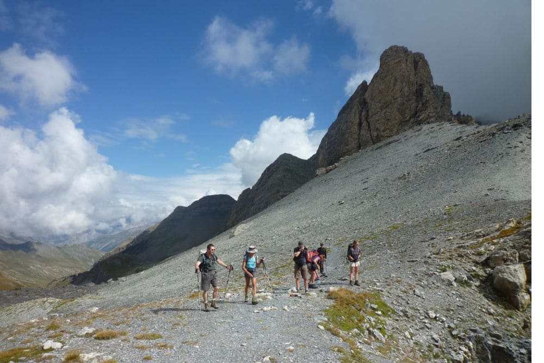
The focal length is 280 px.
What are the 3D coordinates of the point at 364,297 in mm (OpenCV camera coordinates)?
(4926, 6183, 14680)

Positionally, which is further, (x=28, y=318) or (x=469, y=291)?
(x=28, y=318)

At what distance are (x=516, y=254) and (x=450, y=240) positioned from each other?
17.1 feet

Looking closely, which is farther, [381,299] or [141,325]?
[381,299]

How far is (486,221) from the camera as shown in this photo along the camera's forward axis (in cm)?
2348

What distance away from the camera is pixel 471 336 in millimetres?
12945

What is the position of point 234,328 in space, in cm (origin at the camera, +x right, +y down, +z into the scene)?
(-153, 598, 1120)

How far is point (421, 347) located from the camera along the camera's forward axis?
1240 cm

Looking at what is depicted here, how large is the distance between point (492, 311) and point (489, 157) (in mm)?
33925

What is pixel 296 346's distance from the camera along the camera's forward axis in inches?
386

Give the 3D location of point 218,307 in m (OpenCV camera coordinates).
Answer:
(-2.74, 6.43, 14.13)

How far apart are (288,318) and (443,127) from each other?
76730mm

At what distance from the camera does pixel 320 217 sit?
45531 millimetres

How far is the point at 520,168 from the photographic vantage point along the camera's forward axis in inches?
1355

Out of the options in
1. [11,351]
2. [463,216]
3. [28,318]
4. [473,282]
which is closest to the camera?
[11,351]

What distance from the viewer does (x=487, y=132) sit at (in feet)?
165

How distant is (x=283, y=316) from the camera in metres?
12.6

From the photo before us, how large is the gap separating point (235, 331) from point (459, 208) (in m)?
28.2

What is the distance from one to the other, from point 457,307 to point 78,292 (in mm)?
62598

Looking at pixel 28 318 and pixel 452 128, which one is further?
pixel 452 128

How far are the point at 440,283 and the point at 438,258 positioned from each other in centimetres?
304

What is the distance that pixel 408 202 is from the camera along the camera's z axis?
3694 cm

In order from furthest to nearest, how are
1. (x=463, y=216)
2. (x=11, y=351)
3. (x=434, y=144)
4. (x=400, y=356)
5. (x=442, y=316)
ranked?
(x=434, y=144), (x=463, y=216), (x=442, y=316), (x=400, y=356), (x=11, y=351)
